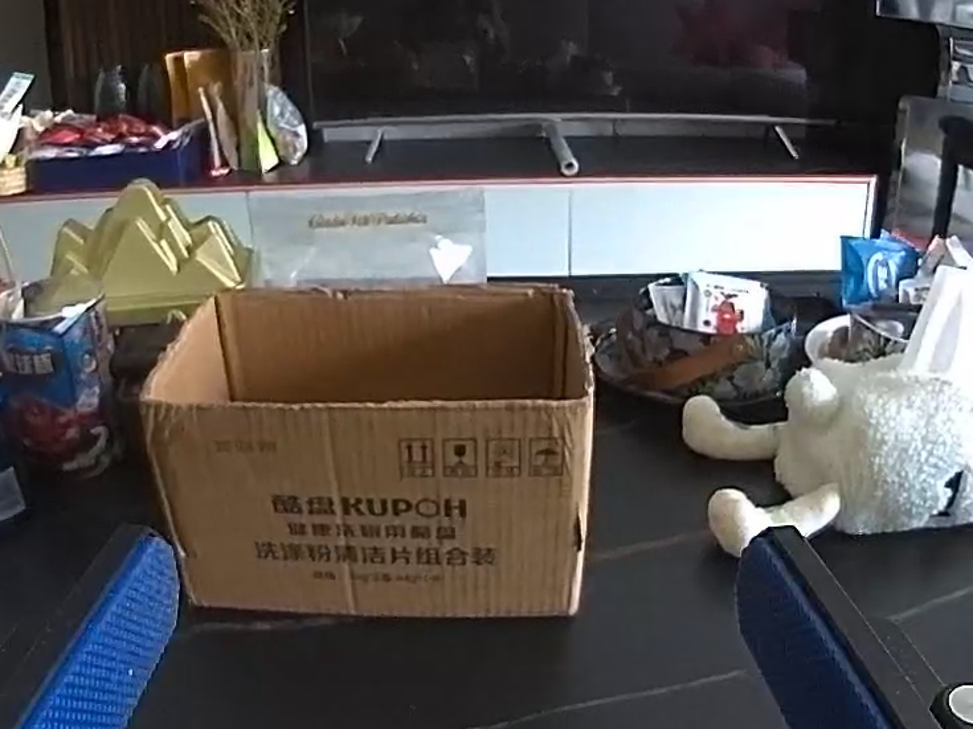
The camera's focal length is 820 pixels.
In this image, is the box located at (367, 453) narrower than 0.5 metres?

Yes.

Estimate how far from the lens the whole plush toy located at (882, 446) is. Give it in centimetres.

46.9

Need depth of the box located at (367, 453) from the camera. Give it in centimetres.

40.1

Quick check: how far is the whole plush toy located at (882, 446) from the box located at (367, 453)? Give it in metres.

0.325

